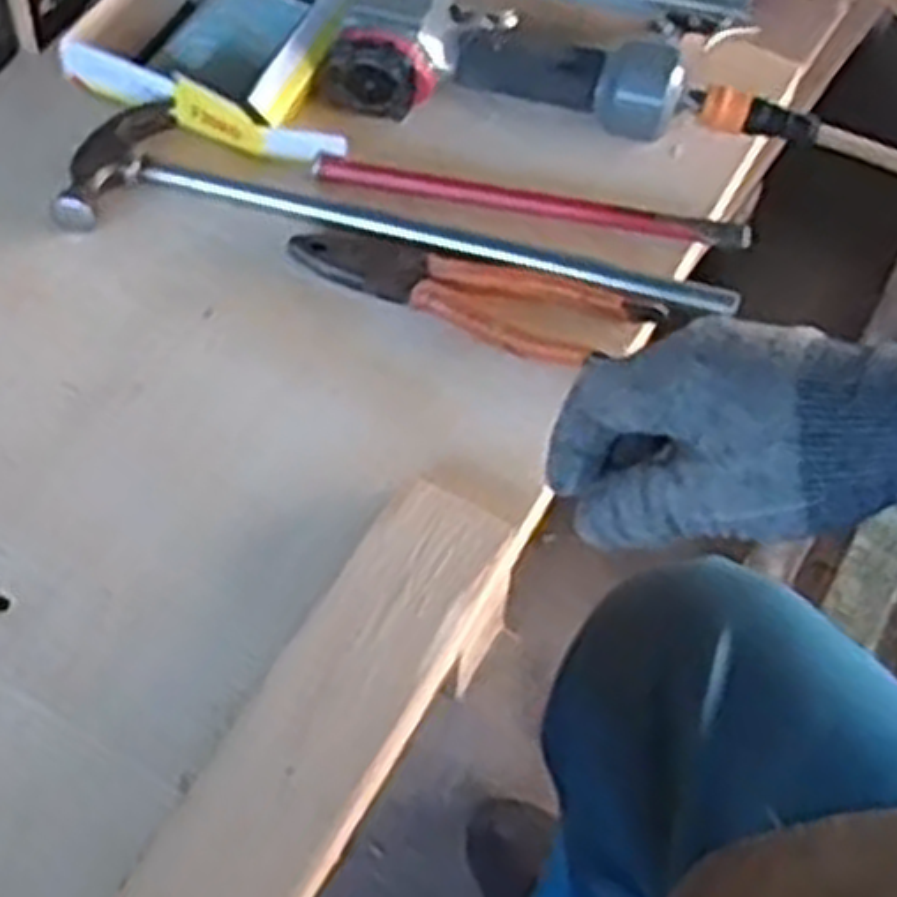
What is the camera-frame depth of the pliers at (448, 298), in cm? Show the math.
Edges: (288, 252), (648, 339)
Actual span across the view ≈ 19.0 cm
Span in pixels = sqrt((648 - 288)^2 + (339 - 252)^2) = 370 px
Focal length ≈ 1320 px
Depth = focal length * actual span / span in pixels = 1320 * 19.0 / 370 = 67.8 cm
